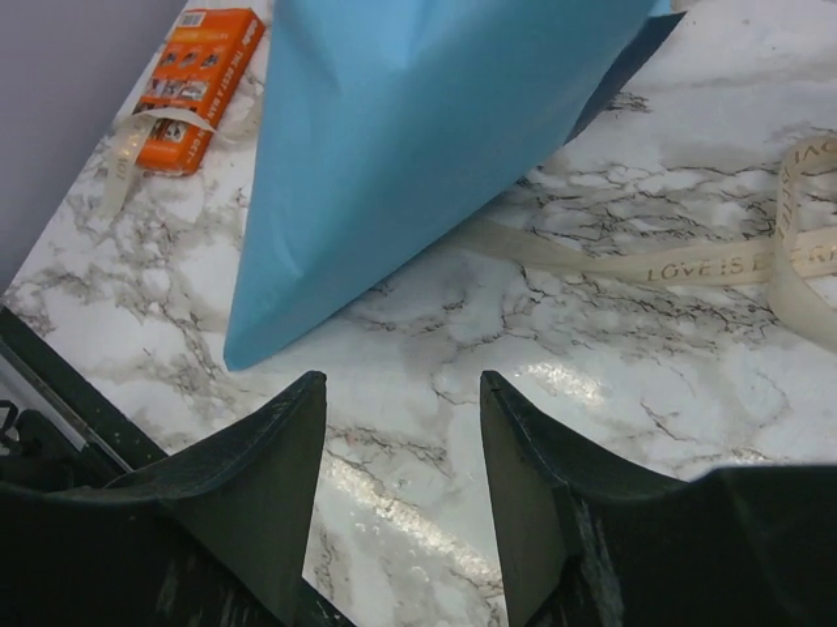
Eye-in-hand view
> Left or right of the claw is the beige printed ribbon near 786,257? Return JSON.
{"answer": "right"}
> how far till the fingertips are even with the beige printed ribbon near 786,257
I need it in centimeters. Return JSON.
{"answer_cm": 11.8}
